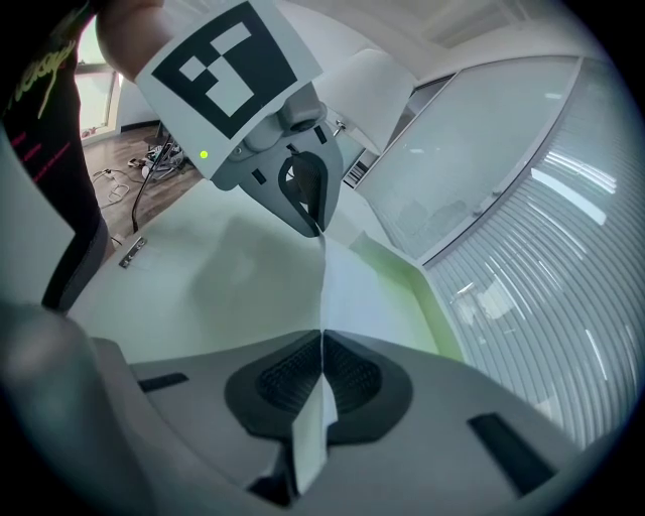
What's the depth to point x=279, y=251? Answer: 186 mm
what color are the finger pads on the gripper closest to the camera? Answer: The finger pads are black.
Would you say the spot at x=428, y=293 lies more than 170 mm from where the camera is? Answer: yep
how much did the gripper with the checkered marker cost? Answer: I can't tell the gripper's cost from a photo.
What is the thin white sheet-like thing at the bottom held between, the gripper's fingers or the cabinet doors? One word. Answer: Fingers
